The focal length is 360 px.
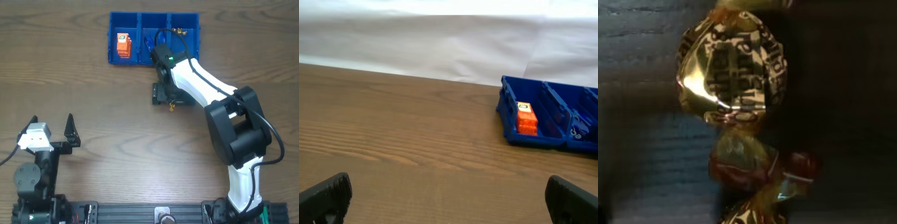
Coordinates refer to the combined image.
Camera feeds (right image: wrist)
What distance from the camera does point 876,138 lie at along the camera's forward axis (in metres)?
0.09

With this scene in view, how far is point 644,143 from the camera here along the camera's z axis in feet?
0.31

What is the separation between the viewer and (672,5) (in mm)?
78

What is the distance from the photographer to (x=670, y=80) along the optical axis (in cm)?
8.6

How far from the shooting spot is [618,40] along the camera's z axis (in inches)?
3.20

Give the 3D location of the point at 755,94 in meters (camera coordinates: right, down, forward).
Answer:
(0.002, -0.004, 0.071)

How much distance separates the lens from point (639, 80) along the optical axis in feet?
0.28

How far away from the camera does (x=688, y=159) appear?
96 millimetres

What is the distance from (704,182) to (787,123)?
0.03 m

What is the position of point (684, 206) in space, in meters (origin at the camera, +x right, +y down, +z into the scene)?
(-0.017, 0.026, 0.103)

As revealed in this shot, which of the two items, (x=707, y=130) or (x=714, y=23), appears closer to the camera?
(x=714, y=23)

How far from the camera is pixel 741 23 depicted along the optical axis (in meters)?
0.07

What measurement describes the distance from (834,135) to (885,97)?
1.6 cm

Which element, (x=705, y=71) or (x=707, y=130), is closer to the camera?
(x=705, y=71)

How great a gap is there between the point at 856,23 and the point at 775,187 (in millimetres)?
43
